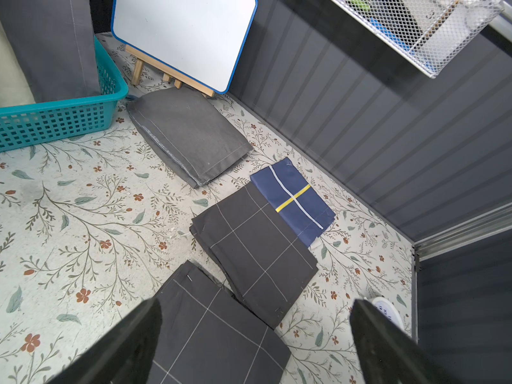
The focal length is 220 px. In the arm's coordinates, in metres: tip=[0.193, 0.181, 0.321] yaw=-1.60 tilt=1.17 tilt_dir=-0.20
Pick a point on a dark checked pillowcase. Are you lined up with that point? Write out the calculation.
Dark checked pillowcase: pixel (266, 263)
Going straight down, the gripper lands at: (183, 353)
Gap right in the image ≈ 0.129 m
Gap up in the image ≈ 0.140 m
Image right, in the arm's axes = (cos(yaw), sin(yaw)) = (cos(-1.60), sin(-1.60)) = (-0.029, -1.000)
Image up, in the arm's axes = (-sin(yaw), cos(yaw)) = (1.000, -0.029)
Move = gap right * image right + gap up * image up = 0.129 * (-0.029, -1.000) + 0.140 * (1.000, -0.029) = (0.136, -0.133) m
New position = tip + move = (0.193, 0.181) + (0.136, -0.133) = (0.329, 0.048) m
Length of the move = sqrt(0.136^2 + (-0.133)^2) = 0.190 m
Lined up (within 0.02 m)? 0.190 >= 0.02, so no
